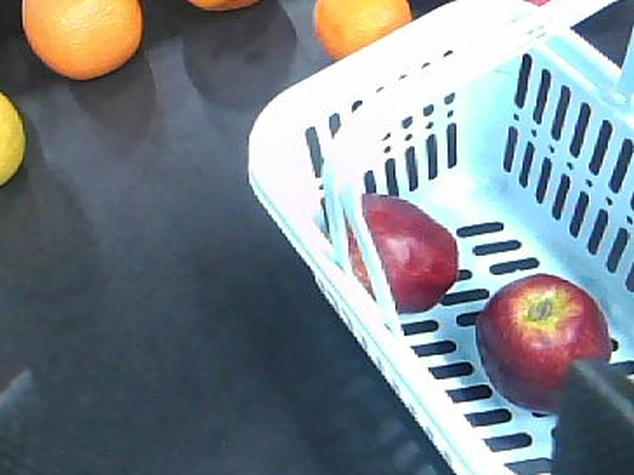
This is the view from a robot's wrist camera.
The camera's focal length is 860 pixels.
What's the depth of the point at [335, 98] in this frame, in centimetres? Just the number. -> 48.7
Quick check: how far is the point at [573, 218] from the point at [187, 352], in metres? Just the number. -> 0.268
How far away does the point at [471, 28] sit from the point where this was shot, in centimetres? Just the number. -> 51.0
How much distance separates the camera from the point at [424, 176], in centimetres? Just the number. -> 58.4
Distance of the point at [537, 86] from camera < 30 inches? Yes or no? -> yes
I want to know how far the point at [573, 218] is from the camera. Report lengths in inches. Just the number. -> 22.6
